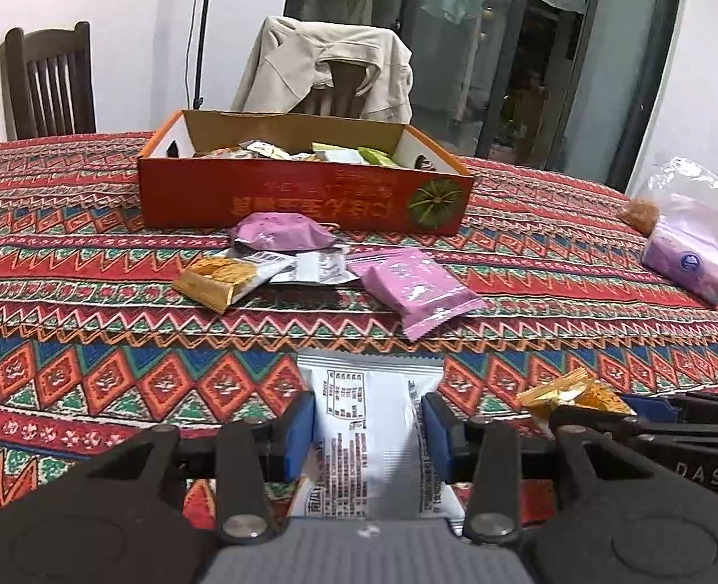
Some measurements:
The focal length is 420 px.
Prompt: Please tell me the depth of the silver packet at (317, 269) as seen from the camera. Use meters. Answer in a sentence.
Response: I'd say 0.320 meters.

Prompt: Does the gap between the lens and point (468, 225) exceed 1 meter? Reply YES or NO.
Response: NO

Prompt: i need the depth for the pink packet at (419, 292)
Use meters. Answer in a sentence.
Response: Its depth is about 0.301 meters.

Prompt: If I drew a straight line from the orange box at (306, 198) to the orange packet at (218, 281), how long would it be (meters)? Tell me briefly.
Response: Best guess: 0.134 meters.

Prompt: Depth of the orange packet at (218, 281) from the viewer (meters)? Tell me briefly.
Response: About 0.280 meters from the camera.

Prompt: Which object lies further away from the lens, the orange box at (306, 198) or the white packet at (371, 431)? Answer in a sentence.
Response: The orange box, it's more distant.

